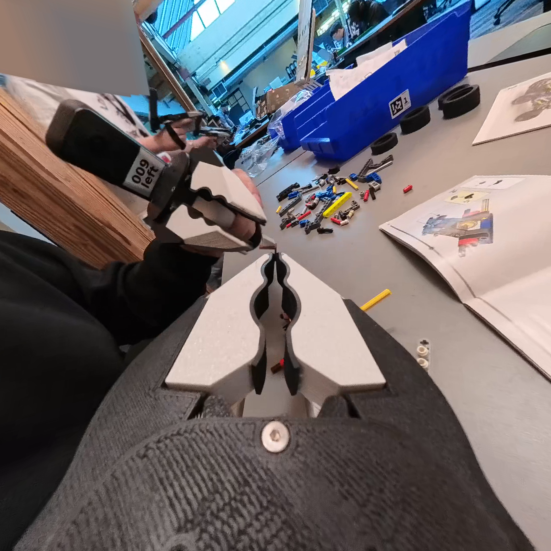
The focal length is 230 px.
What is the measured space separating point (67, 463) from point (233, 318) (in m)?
0.199

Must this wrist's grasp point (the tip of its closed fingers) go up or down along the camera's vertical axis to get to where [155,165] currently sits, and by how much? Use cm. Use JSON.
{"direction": "up", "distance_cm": 9.5}

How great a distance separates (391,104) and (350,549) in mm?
569

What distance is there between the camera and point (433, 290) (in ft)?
0.583

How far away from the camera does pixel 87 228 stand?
70.4 cm

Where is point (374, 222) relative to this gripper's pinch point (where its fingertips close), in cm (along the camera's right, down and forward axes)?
(11.9, -5.0, 12.6)

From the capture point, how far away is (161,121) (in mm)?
773

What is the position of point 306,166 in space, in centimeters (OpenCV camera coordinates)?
(8.1, -28.1, 59.6)

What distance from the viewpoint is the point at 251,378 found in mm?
72

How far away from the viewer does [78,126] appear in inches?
6.70

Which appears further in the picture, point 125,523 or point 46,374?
point 46,374

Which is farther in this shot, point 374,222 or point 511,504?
point 374,222

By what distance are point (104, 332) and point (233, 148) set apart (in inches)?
119.28

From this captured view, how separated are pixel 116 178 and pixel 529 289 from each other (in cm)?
32.0

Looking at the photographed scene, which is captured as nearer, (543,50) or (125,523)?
(125,523)

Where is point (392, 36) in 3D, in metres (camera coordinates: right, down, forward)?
(1.296, -2.655, 2.562)

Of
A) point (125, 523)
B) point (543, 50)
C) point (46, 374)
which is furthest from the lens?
point (543, 50)

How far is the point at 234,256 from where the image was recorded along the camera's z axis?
445 mm

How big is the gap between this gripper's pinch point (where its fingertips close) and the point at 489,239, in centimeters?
15.1

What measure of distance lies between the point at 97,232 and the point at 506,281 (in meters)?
0.909

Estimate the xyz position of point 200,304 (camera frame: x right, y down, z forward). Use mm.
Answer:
(-30, 12, 92)

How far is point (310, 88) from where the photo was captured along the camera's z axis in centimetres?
124.9

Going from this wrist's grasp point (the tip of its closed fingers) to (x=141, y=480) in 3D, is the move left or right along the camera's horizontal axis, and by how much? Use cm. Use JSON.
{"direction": "left", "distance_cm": 2.5}

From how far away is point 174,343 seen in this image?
7.5 centimetres

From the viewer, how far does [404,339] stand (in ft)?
0.541

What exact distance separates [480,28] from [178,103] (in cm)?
516.7

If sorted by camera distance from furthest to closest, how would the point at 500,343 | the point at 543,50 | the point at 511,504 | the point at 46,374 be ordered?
the point at 543,50 > the point at 46,374 > the point at 500,343 > the point at 511,504
